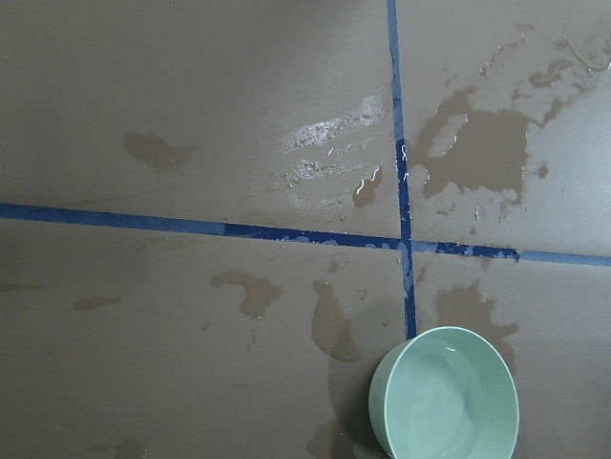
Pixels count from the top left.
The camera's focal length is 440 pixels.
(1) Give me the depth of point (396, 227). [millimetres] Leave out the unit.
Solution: 392
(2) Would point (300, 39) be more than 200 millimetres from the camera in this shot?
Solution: yes
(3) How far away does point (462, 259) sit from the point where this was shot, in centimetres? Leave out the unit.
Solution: 40.9
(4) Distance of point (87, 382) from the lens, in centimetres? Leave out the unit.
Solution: 28.5
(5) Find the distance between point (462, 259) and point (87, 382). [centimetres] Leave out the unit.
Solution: 31.8
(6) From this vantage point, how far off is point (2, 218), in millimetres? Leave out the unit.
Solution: 287
